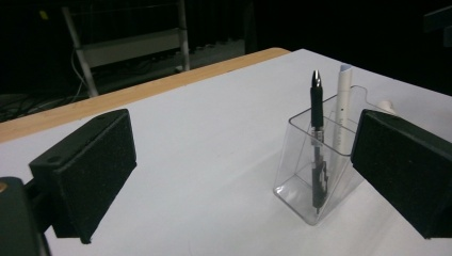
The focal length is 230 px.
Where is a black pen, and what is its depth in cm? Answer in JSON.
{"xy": [319, 164], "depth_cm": 19.8}
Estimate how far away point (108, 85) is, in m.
1.924
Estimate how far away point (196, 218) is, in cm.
24.5
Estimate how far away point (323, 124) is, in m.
0.228
